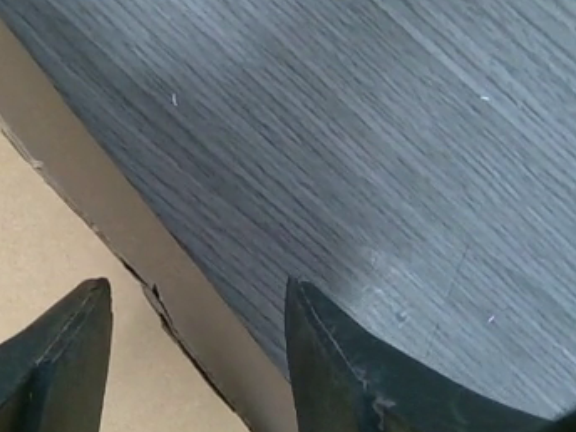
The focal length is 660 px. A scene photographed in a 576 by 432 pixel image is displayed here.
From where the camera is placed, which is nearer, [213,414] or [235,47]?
[235,47]

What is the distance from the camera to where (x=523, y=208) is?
0.598ft

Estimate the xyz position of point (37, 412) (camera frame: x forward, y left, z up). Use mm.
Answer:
(84, 33, -26)

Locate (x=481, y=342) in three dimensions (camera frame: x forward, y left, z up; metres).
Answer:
(0.191, -0.053, -0.035)

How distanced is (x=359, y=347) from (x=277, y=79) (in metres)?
0.090

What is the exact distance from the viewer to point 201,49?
17.0 cm

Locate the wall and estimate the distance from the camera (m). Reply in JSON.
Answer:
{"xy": [94, 161], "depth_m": 0.156}

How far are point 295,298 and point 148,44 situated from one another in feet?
0.262

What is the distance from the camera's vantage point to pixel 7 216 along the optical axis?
0.178m

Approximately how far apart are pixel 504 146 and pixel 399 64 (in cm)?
3.5

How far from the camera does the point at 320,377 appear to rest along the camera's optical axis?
0.106 m

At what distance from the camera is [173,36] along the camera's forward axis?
16.9 cm

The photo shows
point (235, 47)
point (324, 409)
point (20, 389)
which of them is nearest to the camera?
point (20, 389)

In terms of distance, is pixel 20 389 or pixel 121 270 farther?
pixel 121 270

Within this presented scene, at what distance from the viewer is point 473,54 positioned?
17.3 cm

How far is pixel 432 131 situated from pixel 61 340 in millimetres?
113

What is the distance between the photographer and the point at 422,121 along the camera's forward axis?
17.6cm

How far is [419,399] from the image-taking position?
3.23 inches
